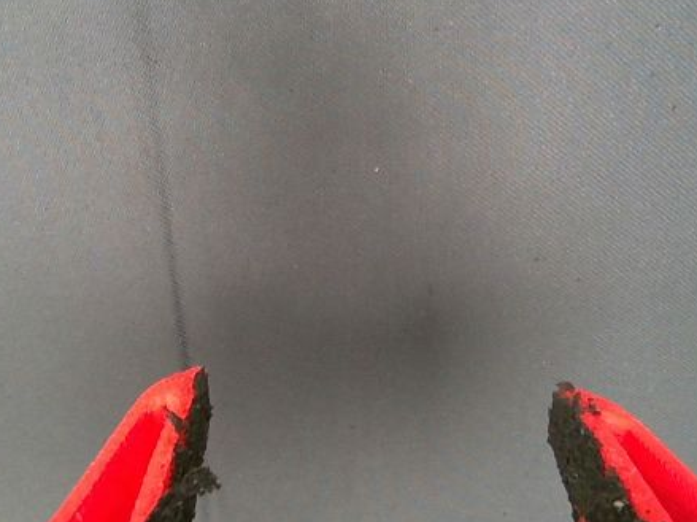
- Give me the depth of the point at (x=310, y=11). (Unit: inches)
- ~6.3 inches
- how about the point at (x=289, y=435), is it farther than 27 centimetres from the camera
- no
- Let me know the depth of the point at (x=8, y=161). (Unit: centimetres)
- ~16.5 centimetres
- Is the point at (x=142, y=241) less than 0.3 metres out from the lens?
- yes
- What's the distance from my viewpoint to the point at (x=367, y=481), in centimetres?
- ~21.9 centimetres
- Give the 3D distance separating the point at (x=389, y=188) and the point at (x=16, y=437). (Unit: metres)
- ~0.145 metres
